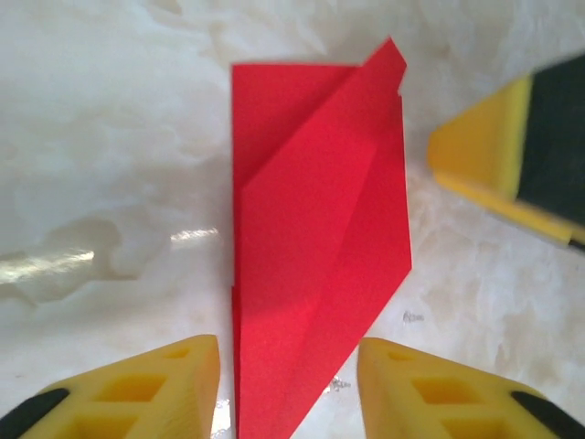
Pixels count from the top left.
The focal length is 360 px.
the folded paper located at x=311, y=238 approach depth from the fingertips - 6.8 centimetres.
the folded paper sideways correction - 0.9 centimetres right.
